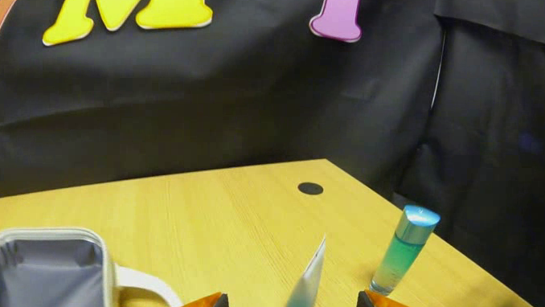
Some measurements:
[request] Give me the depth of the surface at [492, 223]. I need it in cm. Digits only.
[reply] 53.2
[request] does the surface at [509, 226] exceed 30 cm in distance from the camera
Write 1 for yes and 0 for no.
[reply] 1
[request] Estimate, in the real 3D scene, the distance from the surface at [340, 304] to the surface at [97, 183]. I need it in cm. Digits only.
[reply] 50.9
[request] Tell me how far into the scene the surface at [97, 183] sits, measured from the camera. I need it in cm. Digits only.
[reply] 44.0
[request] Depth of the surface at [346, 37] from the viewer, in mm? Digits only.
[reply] 533
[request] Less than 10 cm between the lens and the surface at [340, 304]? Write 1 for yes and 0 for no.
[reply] 0
